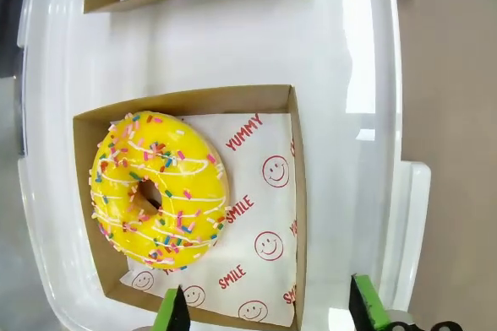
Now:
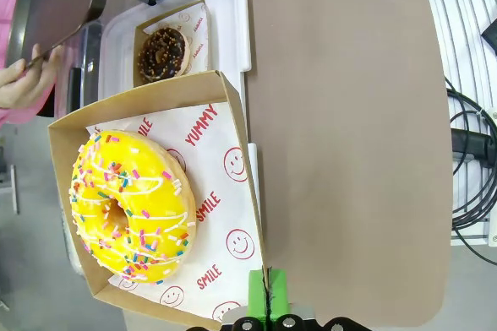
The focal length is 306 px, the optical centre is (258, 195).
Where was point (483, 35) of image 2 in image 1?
out of view
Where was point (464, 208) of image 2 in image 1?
out of view
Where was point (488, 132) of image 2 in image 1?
out of view
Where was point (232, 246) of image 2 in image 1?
moved
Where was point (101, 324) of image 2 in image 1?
hidden
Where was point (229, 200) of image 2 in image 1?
moved
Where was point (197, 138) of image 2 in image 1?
moved
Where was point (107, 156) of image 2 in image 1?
moved
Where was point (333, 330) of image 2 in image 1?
on the gripper
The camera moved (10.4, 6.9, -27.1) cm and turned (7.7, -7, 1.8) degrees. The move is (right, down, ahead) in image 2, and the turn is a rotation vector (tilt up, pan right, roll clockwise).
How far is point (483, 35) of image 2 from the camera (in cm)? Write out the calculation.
Same point in image 1: out of view, so can't triangulate
Depth ≈ 38.2 cm
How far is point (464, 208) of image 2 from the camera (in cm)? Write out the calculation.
Same point in image 1: out of view, so can't triangulate
Depth ≈ 41.9 cm
